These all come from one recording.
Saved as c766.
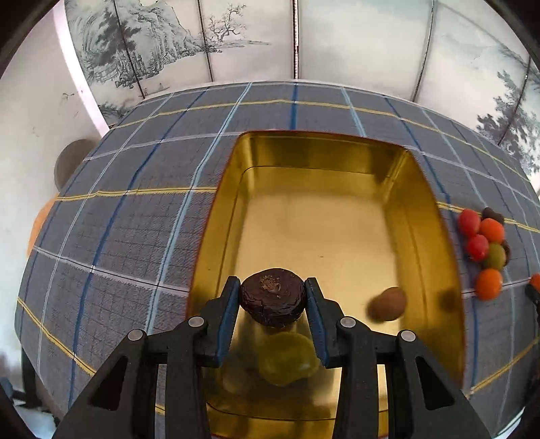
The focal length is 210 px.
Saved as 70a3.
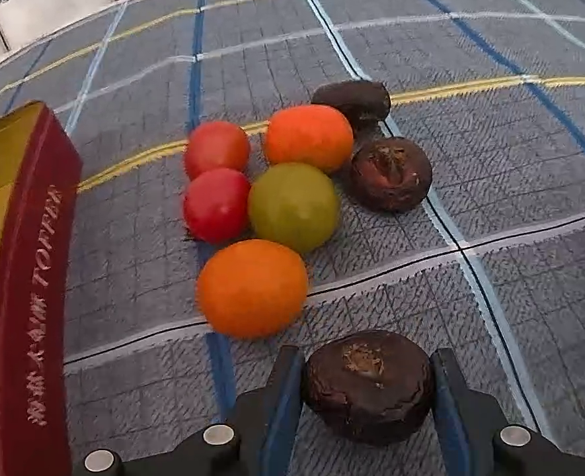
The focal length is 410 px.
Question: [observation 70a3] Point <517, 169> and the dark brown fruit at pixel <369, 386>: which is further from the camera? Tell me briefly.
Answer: My answer is point <517, 169>.

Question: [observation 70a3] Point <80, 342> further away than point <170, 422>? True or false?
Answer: True.

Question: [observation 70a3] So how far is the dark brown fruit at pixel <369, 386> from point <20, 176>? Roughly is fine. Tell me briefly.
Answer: I'd say 174 mm.

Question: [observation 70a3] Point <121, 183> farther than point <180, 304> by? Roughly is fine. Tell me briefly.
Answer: Estimated 51 mm.

